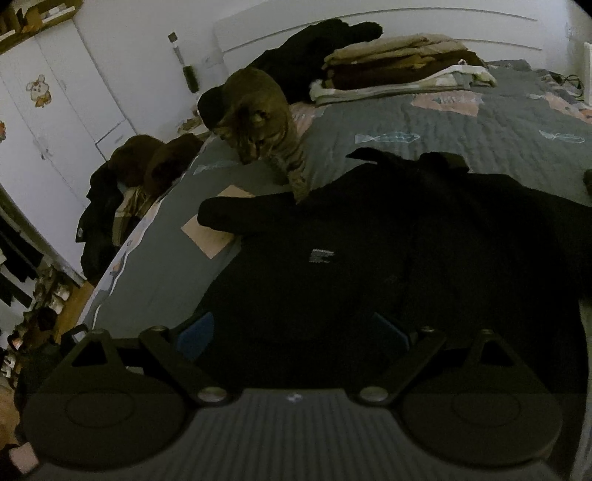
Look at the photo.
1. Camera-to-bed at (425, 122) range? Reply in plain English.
From the viewpoint of this photo, the bed at (425, 122) is 0.620 meters away.
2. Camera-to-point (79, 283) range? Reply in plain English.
From the viewpoint of this photo, point (79, 283) is 1.487 meters away.
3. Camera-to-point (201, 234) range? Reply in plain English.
From the viewpoint of this photo, point (201, 234) is 0.584 meters away.
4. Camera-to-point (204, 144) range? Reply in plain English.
From the viewpoint of this photo, point (204, 144) is 1.014 meters away.
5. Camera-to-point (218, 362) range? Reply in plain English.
From the viewpoint of this photo, point (218, 362) is 0.357 meters away.
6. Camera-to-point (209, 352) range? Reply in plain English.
From the viewpoint of this photo, point (209, 352) is 0.372 meters away.
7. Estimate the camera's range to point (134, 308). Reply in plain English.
Relative to the camera, point (134, 308) sits at a depth of 0.501 meters.
